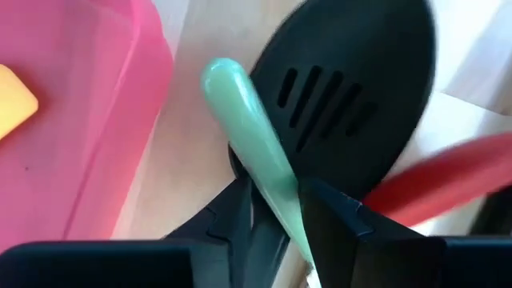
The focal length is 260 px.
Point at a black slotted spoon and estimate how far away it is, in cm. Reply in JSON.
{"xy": [342, 74], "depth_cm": 10.7}
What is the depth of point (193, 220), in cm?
6.7
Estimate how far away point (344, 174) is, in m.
0.116
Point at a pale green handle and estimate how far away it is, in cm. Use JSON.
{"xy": [232, 97], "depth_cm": 8.6}
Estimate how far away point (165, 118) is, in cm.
12.9
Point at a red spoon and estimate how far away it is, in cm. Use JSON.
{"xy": [466, 172], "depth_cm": 9.1}
